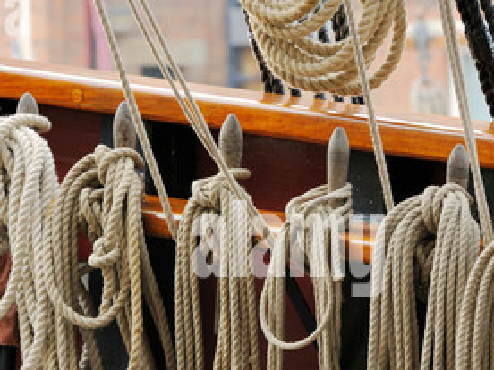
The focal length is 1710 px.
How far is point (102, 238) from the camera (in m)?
3.704
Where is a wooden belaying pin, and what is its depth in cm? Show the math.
Position in the image: (337, 161)
Edges: (335, 206), (340, 127)
Span in the image = √((340 - 335)² + (206 - 127)²) = 79 px
Physical span ≈ 16.7 cm
Depth = focal length × physical span / span in the image = 1710 × 16.7 / 79 = 361.5 cm
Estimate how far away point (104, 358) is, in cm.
391.1
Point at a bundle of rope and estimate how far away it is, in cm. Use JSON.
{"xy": [120, 299], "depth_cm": 369.1}
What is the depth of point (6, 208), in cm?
375.3
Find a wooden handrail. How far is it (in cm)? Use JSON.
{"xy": [154, 211], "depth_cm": 379.8}
